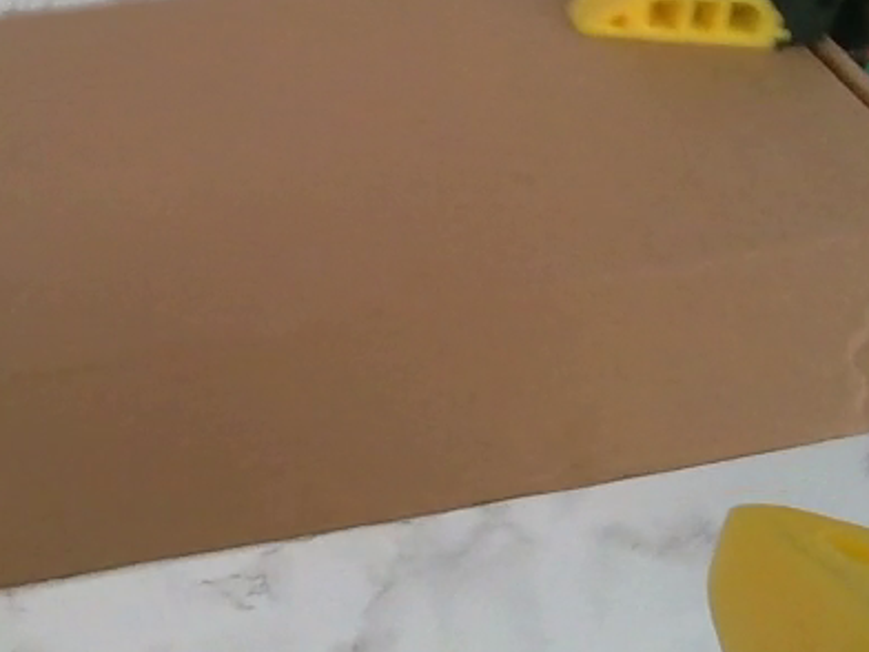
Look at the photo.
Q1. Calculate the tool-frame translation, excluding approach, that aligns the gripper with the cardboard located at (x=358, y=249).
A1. 5 millimetres to the right, 32 millimetres down.

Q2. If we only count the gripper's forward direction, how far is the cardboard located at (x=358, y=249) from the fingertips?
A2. 129 millimetres.

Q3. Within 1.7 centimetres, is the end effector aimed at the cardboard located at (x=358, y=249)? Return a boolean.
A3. false

